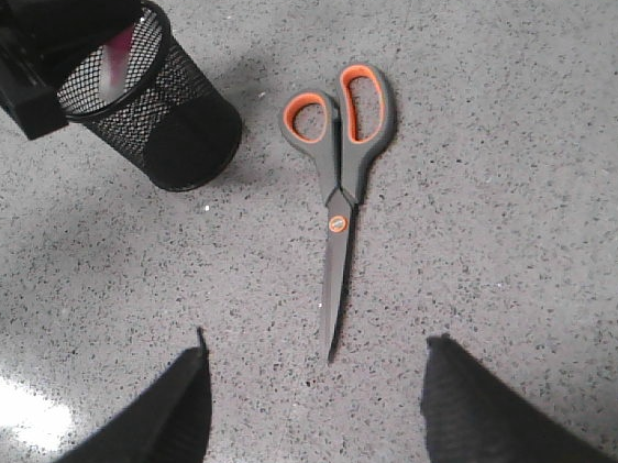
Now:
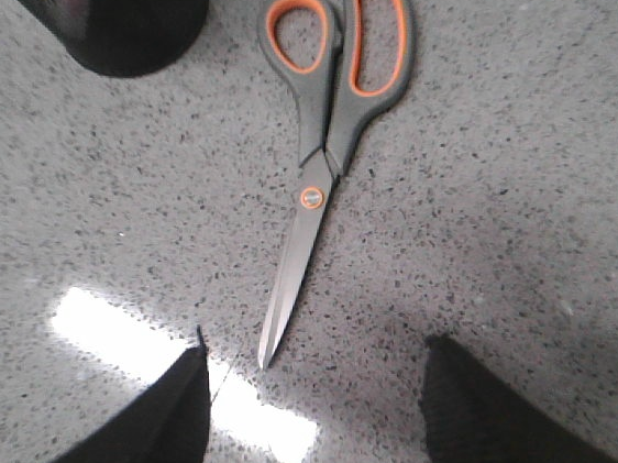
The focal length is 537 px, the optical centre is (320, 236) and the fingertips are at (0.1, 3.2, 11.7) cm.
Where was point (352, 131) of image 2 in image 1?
[358, 168]
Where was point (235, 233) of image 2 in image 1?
[289, 268]
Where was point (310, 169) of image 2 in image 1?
[333, 205]
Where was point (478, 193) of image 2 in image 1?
[469, 186]
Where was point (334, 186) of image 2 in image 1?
[355, 213]
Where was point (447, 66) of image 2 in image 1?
[422, 108]
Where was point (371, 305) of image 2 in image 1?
[402, 293]
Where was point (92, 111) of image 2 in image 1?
[179, 215]
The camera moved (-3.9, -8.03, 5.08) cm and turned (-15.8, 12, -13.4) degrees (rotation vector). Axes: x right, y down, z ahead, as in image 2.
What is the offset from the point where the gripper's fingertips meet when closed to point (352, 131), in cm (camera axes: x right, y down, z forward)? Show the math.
Match in image 1: (358, 168)
Lens distortion: small
With the camera's turn undone = (358, 168) rotated by (15.8, -12, 13.4) degrees = (278, 6)
Parallax in y = 6 - 131 = -125 px
Pixels from centre = 6 - 236 = -230 px
Depth = (focal length · move down - pixels from centre · move ahead) / parallax = (537 · (-8.03) - (-230) · 5.08) / (-125) = (-4312.11 - (-1168.4)) / (-125) = -3143.71 / (-125) = 25.1 cm
Right of the camera = (x - centre x) · depth / focal length = (352 - 320) · 25.1 / 537 = 1.5 cm
Down from the camera = (y - centre y) · depth / focal length = (131 - 236) · 25.1 / 537 = -4.9 cm
Offset = (right, down, depth) - fingertips = (1.5, -4.9, 25.1) - (0.1, 3.2, 11.7) = (1.4, -8.1, 13.4) cm
Between the fingers? no
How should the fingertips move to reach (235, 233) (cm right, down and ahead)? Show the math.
Match in image 1: (289, 268)
Lens distortion: small
With the camera's turn undone = (289, 268) rotated by (15.8, -12, 13.4) degrees = (182, 95)
Parallax in y = 95 - 233 = -138 px
Pixels from centre = 95 - 236 = -141 px
Depth = (focal length · move down - pixels from centre · move ahead) / parallax = (537 · (-8.03) - (-141) · 5.08) / (-138) = (-4312.11 - (-716.28)) / (-138) = -3595.83 / (-138) = 26.1 cm
Right of the camera = (x - centre x) · depth / focal length = (235 - 320) · 26.1 / 537 = -4.1 cm
Down from the camera = (y - centre y) · depth / focal length = (233 - 236) · 26.1 / 537 = -0.1 cm
Offset = (right, down, depth) - fingertips = (-4.1, -0.1, 26.1) - (0.1, 3.2, 11.7) = (-4.2, -3.3, 14.4) cm
Between the fingers? no
